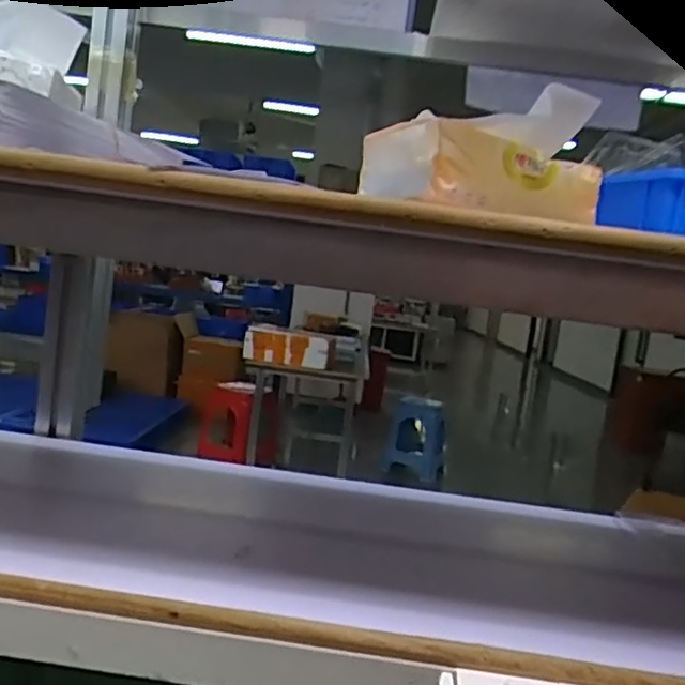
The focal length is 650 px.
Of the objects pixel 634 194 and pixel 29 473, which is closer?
pixel 634 194

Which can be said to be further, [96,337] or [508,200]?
[96,337]

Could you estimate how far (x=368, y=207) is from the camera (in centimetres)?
34.6

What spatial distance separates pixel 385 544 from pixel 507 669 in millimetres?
143

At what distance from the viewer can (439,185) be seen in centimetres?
37.3

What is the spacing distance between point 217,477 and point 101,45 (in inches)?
19.32

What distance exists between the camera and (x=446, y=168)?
37.1cm

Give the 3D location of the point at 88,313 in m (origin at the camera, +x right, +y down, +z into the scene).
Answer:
(-0.288, -0.033, 0.741)

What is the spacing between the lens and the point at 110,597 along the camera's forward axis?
0.42m

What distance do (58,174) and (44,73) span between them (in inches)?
12.88

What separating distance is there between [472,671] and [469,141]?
32.5 centimetres

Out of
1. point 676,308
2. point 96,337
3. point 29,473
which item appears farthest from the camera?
point 96,337

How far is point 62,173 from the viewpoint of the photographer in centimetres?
35.6

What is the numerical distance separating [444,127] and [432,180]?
0.096 ft

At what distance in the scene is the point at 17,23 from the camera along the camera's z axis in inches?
25.79

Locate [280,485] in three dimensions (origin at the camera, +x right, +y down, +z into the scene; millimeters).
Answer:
(-67, 157, 717)

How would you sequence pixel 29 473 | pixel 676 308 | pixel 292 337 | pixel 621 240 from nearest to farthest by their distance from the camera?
pixel 621 240 < pixel 676 308 < pixel 29 473 < pixel 292 337

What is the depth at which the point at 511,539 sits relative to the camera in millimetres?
671

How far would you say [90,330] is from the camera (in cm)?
75.0

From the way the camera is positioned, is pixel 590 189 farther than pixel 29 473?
No

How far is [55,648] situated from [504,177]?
0.42 meters

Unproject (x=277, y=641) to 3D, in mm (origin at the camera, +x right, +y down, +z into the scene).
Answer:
(-42, 194, 425)

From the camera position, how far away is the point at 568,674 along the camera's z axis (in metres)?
0.42
